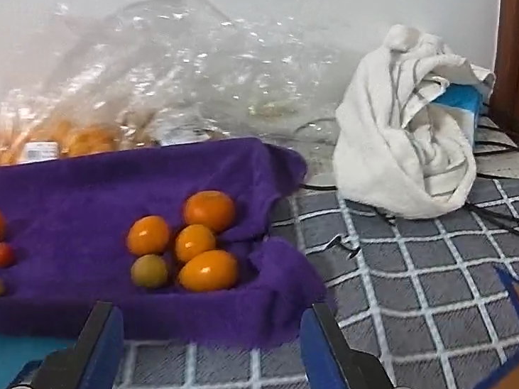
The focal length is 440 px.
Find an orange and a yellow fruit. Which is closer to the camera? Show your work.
Orange: at (212, 210), depth: about 36.4 cm
Yellow fruit: at (150, 271), depth: about 32.7 cm
Depths: 32.7 < 36.4
Closer to the camera: yellow fruit
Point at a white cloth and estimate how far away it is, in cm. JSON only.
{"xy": [402, 156], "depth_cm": 33.5}
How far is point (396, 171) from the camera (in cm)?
33.0
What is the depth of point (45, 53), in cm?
51.9
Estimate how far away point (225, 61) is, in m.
0.49
